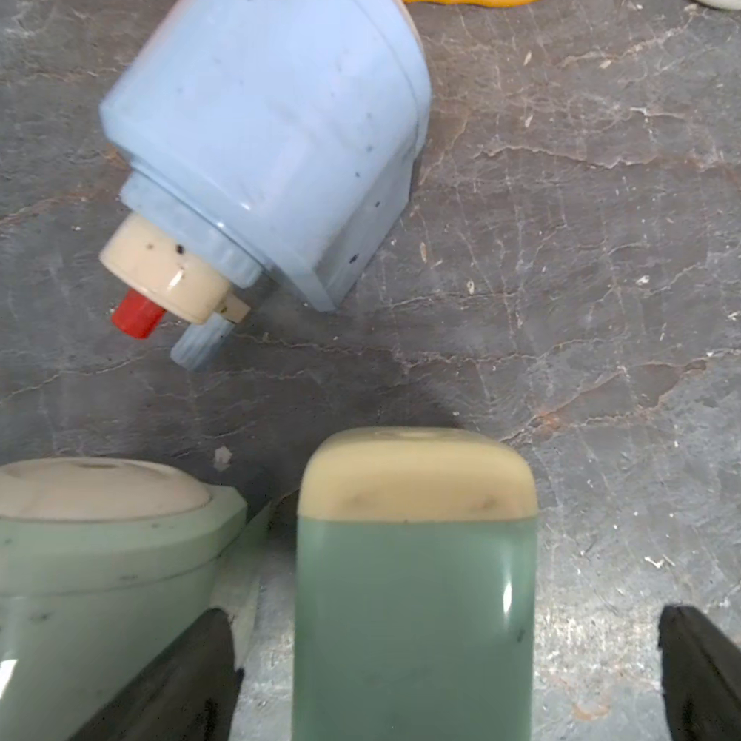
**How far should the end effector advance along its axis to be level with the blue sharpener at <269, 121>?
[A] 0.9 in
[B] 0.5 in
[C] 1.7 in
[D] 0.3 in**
C

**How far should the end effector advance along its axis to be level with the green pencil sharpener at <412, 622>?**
0.2 in

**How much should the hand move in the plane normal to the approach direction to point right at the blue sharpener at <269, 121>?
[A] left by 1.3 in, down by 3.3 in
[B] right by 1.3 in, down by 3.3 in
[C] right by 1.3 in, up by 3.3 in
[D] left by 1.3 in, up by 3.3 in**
D

